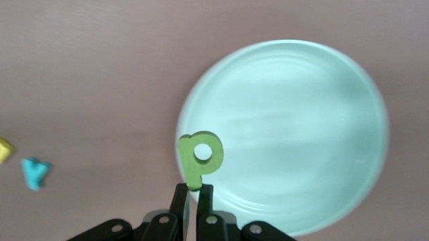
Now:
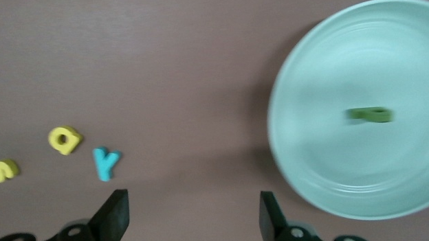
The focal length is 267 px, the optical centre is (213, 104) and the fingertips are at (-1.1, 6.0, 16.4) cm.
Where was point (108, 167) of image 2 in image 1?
[36, 176]
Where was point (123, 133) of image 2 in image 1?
[52, 146]
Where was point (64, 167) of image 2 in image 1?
out of view
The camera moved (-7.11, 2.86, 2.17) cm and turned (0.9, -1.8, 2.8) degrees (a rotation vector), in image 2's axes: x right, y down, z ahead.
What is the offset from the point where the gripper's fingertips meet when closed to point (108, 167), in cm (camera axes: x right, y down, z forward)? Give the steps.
Match in image 1: (36, 176)
Lens distortion: small
Corrected for the turn = (36, 176) rotated by (-0.9, 1.8, -2.8) degrees = (51, 187)
Parallax in x = 51 - 108 = -57 px
Pixels from centre = 51 - 213 = -162 px
Depth = (focal length × move right - pixels from centre × move ahead) / parallax = (267 × (-7.11) - (-162) × 2.17) / (-57) = (-1898.37 - (-351.54)) / (-57) = -1546.83 / (-57) = 27.1 cm
Right of the camera = (x - centre x) × depth / focal length = (108 - 213) × 27.1 / 267 = -10.7 cm
Down from the camera = (y - centre y) × depth / focal length = (167 - 104) × 27.1 / 267 = 6.4 cm
From the fingertips = (right, down, depth) - fingertips = (-10.7, 6.4, 27.1) - (-1.1, 6.0, 16.4) = (-9.6, 0.4, 10.7) cm
Between the fingers? no
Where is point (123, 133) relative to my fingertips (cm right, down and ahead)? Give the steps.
Match in image 1: (52, 146)
Lens distortion: small
Corrected for the turn = (52, 146) rotated by (-0.9, 1.8, -2.8) degrees = (65, 157)
Parallax in x = 65 - 123 = -58 px
Pixels from centre = 65 - 213 = -148 px
Depth = (focal length × move right - pixels from centre × move ahead) / parallax = (267 × (-7.11) - (-148) × 2.17) / (-58) = (-1898.37 - (-321.16)) / (-58) = -1577.21 / (-58) = 27.2 cm
Right of the camera = (x - centre x) × depth / focal length = (123 - 213) × 27.2 / 267 = -9.2 cm
Down from the camera = (y - centre y) × depth / focal length = (133 - 104) × 27.2 / 267 = 3.0 cm
From the fingertips = (right, down, depth) - fingertips = (-9.2, 3.0, 27.2) - (-1.1, 6.0, 16.4) = (-8.1, -3.0, 10.8) cm
Between the fingers? no
